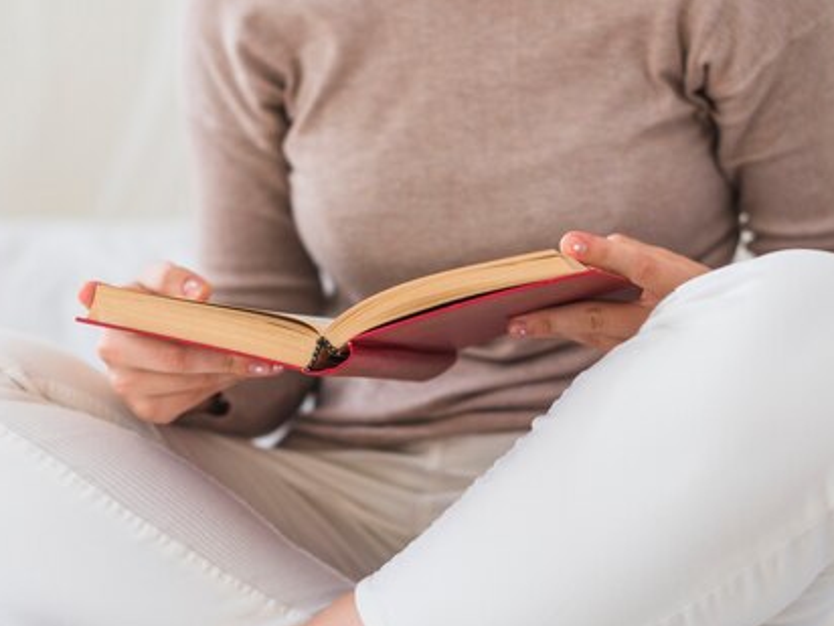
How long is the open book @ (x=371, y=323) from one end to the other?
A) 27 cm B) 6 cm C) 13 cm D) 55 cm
A
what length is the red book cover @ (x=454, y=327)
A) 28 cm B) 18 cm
A
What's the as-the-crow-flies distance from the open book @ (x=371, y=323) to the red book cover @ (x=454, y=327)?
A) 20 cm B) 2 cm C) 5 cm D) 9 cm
D
